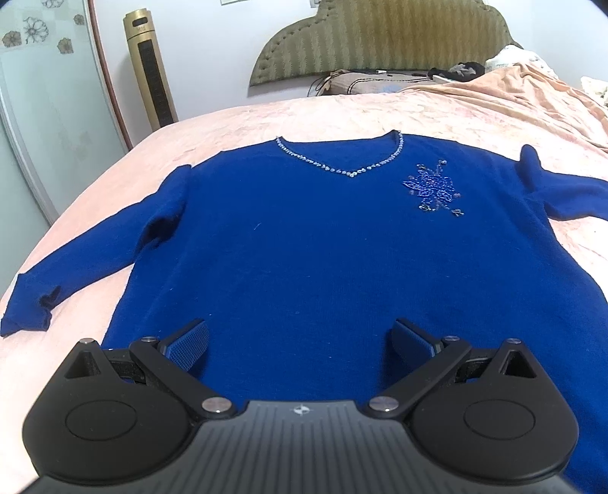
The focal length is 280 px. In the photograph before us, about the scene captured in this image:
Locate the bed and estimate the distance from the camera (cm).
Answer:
(342, 114), 50.4 cm

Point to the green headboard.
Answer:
(380, 38)

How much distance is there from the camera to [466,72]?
35.43 inches

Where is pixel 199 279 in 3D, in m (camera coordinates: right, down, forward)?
(-0.078, 0.021, 0.207)

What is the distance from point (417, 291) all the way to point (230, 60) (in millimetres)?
1472

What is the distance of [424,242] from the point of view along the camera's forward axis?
213mm

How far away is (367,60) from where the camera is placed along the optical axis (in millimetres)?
1239

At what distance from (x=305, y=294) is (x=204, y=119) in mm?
632

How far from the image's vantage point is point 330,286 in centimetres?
19.1

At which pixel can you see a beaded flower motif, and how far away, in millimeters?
[433,188], 274 millimeters

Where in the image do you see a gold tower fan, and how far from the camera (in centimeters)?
(150, 68), 90.8 centimeters

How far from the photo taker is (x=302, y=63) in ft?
3.983

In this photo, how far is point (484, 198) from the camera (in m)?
0.250

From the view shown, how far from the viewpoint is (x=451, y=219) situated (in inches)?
9.13

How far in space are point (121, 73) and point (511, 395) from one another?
173.1 centimetres

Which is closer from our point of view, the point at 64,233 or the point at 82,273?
the point at 82,273

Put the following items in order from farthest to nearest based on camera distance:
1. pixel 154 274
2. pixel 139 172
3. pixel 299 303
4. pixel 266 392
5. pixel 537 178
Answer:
pixel 139 172, pixel 537 178, pixel 154 274, pixel 299 303, pixel 266 392

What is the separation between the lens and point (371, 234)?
0.228m

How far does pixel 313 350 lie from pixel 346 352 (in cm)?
1.9

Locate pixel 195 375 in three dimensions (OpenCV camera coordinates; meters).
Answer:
(-0.062, 0.073, 0.147)

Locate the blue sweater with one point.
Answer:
(323,247)

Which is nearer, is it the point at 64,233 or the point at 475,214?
the point at 475,214
